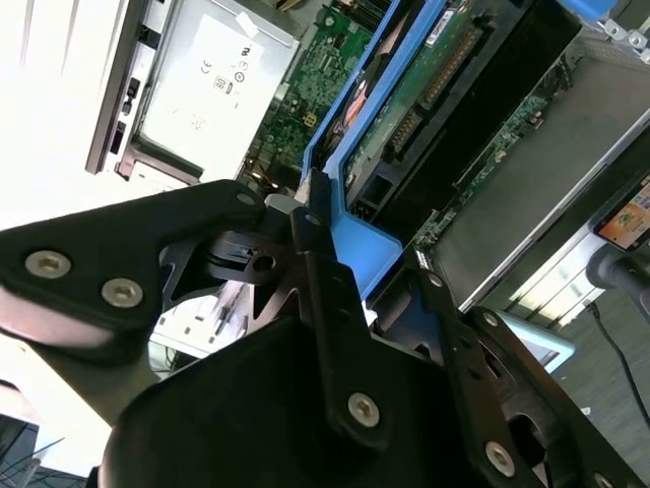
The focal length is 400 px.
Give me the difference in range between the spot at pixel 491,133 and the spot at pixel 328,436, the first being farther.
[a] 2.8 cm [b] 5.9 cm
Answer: b
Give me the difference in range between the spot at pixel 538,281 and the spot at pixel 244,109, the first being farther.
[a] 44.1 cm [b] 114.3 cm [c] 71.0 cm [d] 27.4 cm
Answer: d
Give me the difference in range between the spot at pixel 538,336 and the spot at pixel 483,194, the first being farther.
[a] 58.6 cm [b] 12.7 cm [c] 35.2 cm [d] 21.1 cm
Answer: b
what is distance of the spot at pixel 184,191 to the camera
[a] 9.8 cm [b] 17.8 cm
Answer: a
